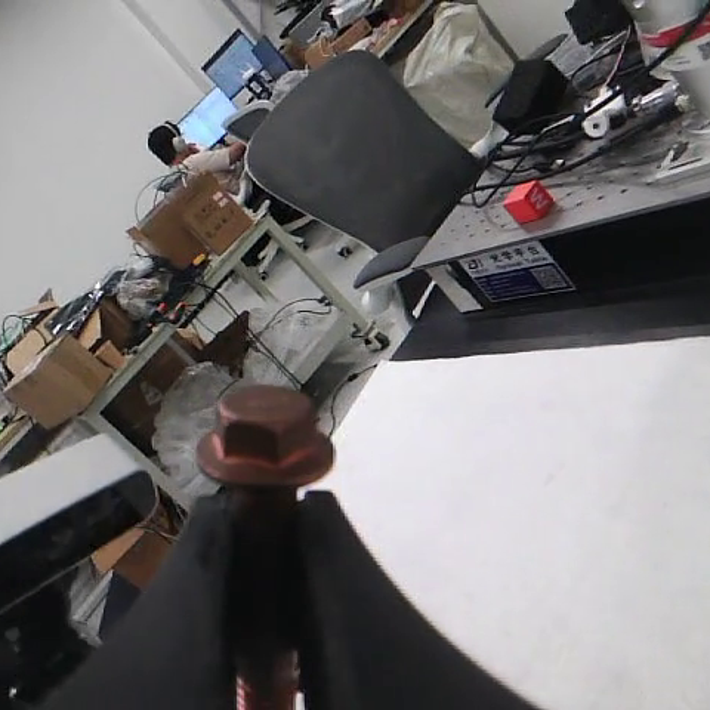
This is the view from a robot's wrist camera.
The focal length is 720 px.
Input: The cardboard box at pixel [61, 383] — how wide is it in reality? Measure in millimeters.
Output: The real-world width of the cardboard box at pixel [61, 383] is close to 270 mm.
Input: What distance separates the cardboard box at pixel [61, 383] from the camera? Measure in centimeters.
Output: The range from the camera to the cardboard box at pixel [61, 383] is 226.9 cm.
